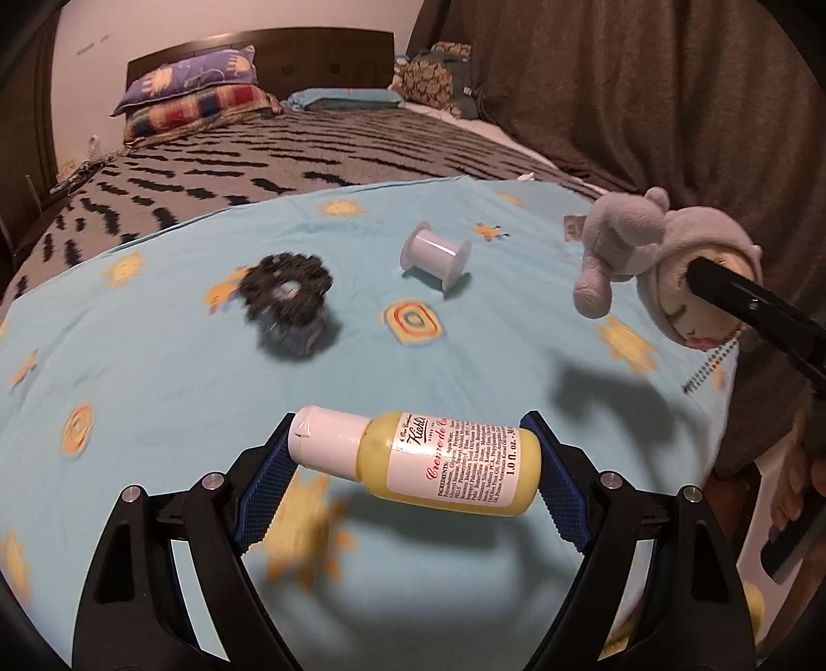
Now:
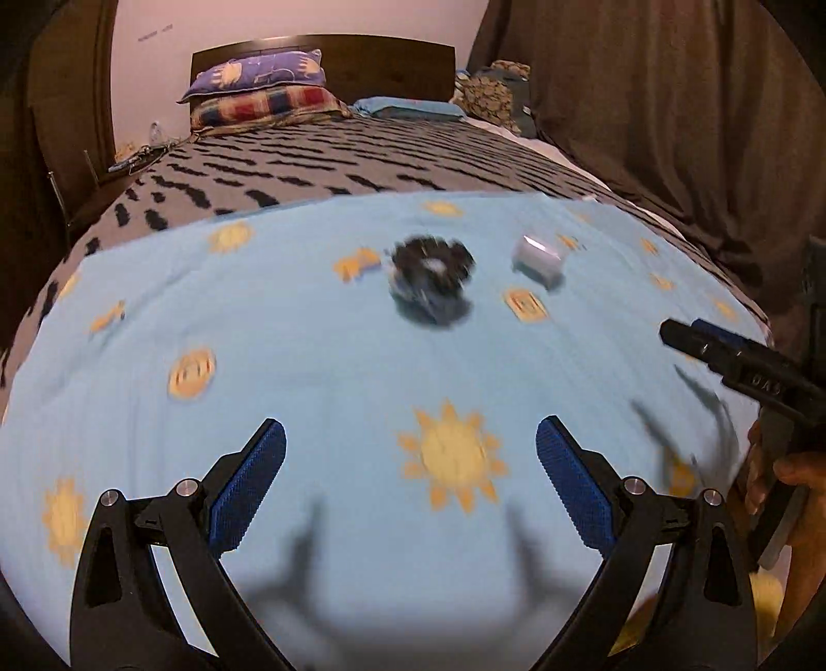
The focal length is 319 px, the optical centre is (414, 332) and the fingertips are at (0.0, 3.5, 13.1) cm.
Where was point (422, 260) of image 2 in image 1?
[272, 286]
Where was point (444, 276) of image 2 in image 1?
[292, 304]
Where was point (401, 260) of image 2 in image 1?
[249, 287]
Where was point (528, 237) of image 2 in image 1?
[420, 234]
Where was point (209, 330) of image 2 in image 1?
[93, 379]
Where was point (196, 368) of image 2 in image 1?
[80, 422]
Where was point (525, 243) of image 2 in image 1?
[414, 241]
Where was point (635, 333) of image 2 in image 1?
[555, 345]
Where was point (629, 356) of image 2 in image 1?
[541, 379]
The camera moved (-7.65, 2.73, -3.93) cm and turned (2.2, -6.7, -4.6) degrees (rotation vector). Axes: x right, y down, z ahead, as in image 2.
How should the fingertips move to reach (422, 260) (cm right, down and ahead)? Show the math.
Same point in image 1: (272, 286)
Lens distortion: too large to triangulate
Depth by eye: about 24.1 cm
Right of the camera = (x - centre x) * depth / focal length = (422 - 414) * 24.1 / 319 = 0.6 cm
Down from the camera = (y - centre y) * depth / focal length = (260 - 332) * 24.1 / 319 = -5.4 cm
Offset = (right, down, depth) - fingertips = (0.6, -5.4, 24.1) - (0.0, 3.5, 13.1) = (0.6, -8.9, 11.0) cm
Would closing now pinch that exact spot? no
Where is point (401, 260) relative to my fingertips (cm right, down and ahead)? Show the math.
Same point in image 1: (249, 287)
Lens distortion: too large to triangulate
Depth by eye: about 24.9 cm
Right of the camera = (x - centre x) * depth / focal length = (401 - 414) * 24.9 / 319 = -1.0 cm
Down from the camera = (y - centre y) * depth / focal length = (260 - 332) * 24.9 / 319 = -5.6 cm
Offset = (right, down, depth) - fingertips = (-1.0, -5.6, 24.9) - (0.0, 3.5, 13.1) = (-1.0, -9.1, 11.8) cm
Would closing now pinch that exact spot? no
